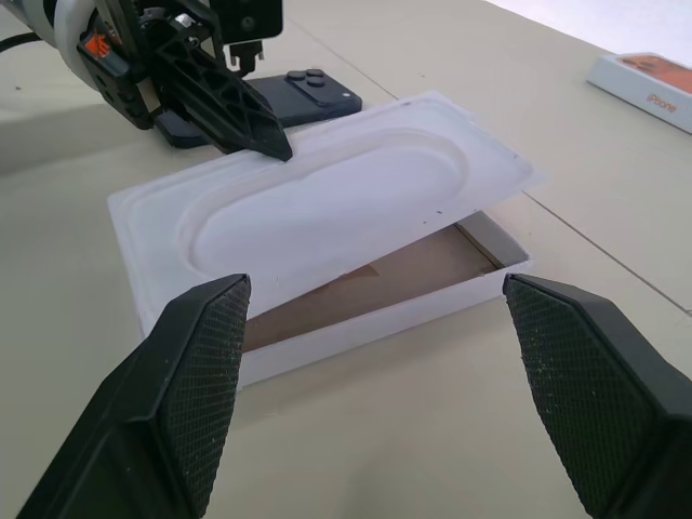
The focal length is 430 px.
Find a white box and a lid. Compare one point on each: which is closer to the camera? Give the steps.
White box: at (650, 81), depth: about 41.3 cm
Lid: at (375, 178), depth: about 19.7 cm
Comparison: 19.7 < 41.3
Closer to the camera: lid
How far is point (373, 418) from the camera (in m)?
0.171
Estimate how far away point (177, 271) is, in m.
0.163
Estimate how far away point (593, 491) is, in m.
0.067
